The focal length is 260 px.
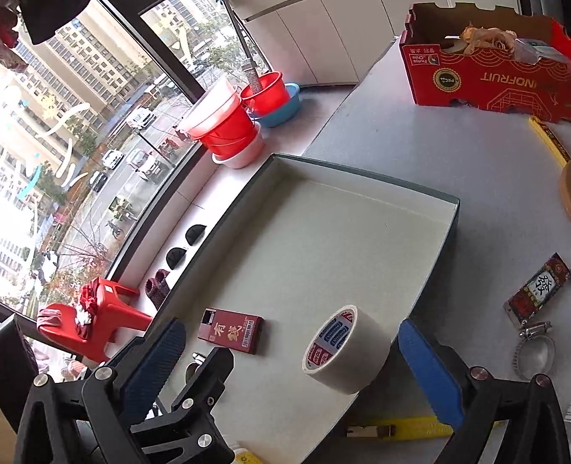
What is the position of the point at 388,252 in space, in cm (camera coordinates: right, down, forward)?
(8.4, 1.6, 19.9)

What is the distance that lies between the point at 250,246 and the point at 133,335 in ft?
4.387

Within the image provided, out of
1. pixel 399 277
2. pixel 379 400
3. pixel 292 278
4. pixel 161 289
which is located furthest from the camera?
pixel 161 289

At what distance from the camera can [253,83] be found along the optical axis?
131.1cm

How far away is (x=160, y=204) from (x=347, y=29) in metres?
1.353

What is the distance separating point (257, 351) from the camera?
206 millimetres

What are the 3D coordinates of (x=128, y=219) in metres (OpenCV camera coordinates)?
(-0.941, -0.084, 1.352)

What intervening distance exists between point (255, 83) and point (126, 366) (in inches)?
60.60

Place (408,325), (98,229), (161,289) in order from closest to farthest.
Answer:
1. (408,325)
2. (161,289)
3. (98,229)

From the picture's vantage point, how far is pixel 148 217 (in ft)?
4.337

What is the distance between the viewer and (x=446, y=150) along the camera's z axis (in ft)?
0.729

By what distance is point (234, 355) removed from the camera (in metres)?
0.214

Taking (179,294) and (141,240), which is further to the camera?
(141,240)

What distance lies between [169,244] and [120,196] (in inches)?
16.89

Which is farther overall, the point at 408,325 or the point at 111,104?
the point at 111,104

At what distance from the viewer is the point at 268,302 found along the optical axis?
0.744 feet

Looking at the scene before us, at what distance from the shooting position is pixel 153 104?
1239 mm

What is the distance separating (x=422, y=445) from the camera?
11.2 centimetres

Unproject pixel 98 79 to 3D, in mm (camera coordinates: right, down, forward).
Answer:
(-1022, -847, 951)

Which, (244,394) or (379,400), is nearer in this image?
(379,400)

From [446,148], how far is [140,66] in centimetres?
156.7

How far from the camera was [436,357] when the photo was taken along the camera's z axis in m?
0.072

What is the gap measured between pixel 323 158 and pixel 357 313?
0.691 feet
